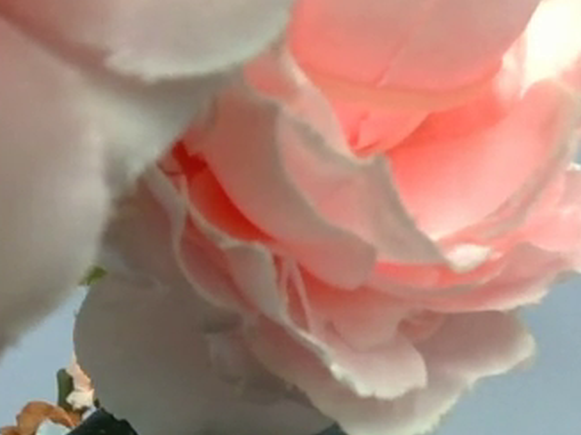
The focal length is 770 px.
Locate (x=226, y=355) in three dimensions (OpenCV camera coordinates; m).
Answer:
(-0.007, 0.015, 0.083)

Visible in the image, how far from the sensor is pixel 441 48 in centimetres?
7.4

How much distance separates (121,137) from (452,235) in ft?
0.109

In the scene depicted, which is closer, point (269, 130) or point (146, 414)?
point (269, 130)

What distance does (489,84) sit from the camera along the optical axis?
7.7 centimetres

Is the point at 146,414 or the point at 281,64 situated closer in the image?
the point at 281,64

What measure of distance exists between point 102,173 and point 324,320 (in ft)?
0.093

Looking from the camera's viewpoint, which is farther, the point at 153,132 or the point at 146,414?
the point at 146,414

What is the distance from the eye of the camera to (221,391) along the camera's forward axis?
0.278ft

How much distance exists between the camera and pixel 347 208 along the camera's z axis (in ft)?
0.226

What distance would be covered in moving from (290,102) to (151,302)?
0.098 ft

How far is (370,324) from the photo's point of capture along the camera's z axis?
75mm

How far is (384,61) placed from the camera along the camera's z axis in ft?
0.237

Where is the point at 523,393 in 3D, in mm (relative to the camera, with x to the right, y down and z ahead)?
(250, 190, 835)

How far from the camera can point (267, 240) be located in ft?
0.235

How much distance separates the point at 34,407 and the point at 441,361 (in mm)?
343

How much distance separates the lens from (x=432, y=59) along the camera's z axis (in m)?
0.074

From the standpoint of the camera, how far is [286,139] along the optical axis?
65 millimetres

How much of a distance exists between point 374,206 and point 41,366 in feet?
2.127

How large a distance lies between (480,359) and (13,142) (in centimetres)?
5.2

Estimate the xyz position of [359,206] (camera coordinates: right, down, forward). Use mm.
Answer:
(6, -1, 69)
